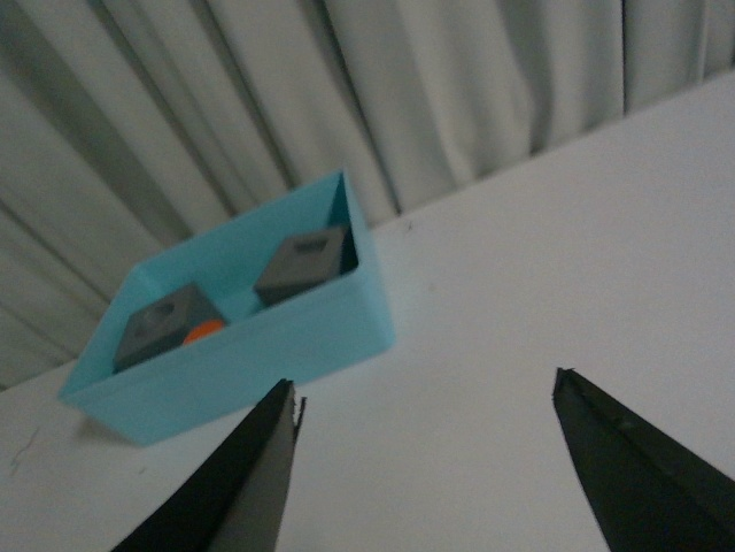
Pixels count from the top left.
### The blue box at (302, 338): nearer than 500 mm to the end effector's fingertips? Answer in JSON.
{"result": true}

